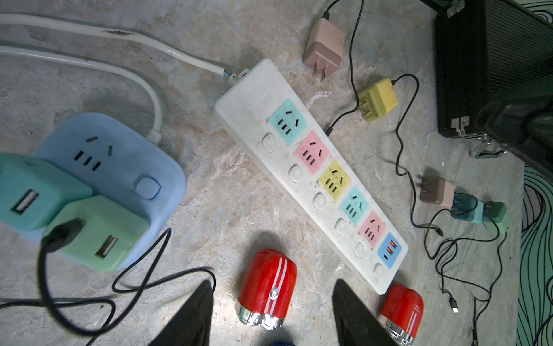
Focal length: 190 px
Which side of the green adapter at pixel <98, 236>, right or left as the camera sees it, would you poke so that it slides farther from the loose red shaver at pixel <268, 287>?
right
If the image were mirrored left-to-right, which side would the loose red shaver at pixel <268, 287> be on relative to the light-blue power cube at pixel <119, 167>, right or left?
left
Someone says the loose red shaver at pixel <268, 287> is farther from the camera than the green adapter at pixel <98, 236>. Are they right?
yes
